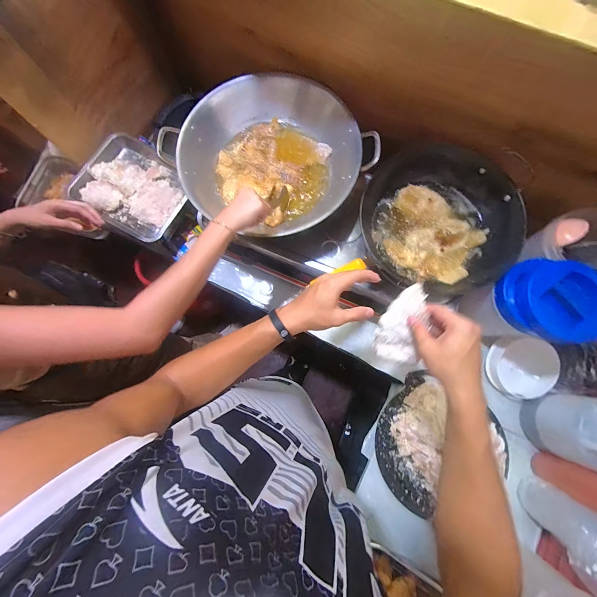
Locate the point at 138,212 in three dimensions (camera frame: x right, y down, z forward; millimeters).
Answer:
(-440, -237, 737)

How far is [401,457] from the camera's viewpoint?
2.321ft

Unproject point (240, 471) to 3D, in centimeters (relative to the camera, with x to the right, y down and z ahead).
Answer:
(-5.2, 15.7, 24.2)

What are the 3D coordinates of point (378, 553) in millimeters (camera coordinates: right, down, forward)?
(184, 587, 618)

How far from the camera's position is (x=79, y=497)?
163 mm

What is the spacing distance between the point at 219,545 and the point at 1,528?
117 mm

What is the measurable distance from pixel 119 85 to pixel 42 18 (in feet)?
0.710

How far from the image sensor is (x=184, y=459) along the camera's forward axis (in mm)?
220

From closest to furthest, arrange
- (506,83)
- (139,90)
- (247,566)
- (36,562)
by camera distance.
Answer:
1. (36,562)
2. (247,566)
3. (506,83)
4. (139,90)

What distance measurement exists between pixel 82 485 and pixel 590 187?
1.006 m

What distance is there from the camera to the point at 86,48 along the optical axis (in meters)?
0.641

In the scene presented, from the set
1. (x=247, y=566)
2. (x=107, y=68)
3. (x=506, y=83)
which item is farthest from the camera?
(x=107, y=68)

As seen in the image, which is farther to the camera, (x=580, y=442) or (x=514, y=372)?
(x=514, y=372)

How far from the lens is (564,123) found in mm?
594

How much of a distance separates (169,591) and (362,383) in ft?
3.264

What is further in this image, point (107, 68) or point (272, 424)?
point (107, 68)

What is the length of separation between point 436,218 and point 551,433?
21.88 inches

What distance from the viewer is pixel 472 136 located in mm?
750

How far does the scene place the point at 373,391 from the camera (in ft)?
3.351

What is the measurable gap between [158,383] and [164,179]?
0.662 meters

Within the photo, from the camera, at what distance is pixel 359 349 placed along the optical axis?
0.771 m

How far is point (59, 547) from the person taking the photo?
145 millimetres

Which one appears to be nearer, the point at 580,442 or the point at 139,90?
the point at 580,442
